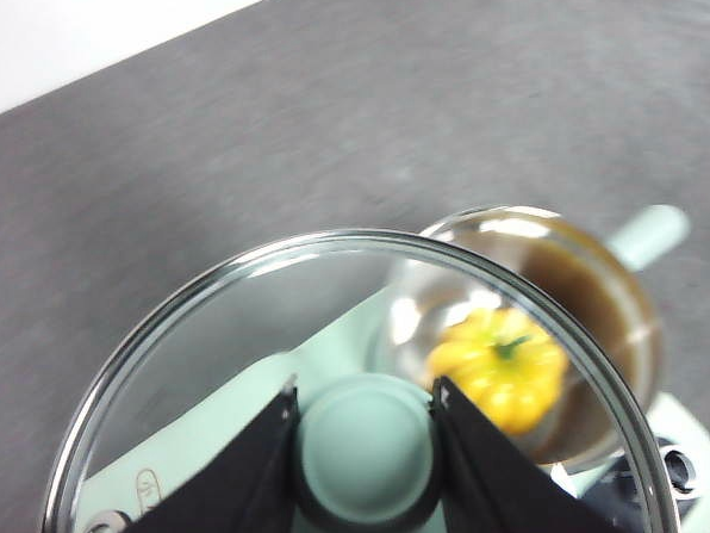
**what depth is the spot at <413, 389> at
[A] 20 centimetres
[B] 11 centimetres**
B

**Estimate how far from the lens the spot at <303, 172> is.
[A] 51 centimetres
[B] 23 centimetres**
A

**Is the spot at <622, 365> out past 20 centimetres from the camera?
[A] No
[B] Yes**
B

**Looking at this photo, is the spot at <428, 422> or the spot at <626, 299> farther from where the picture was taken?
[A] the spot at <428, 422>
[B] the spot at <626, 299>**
B

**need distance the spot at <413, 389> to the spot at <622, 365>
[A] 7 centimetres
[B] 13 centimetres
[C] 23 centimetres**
C

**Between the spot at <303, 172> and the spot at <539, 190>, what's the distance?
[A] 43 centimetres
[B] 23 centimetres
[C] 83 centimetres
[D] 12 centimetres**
B

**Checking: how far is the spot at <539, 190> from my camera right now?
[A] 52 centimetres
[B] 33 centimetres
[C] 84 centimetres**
A

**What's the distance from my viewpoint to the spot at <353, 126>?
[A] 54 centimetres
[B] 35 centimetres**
A

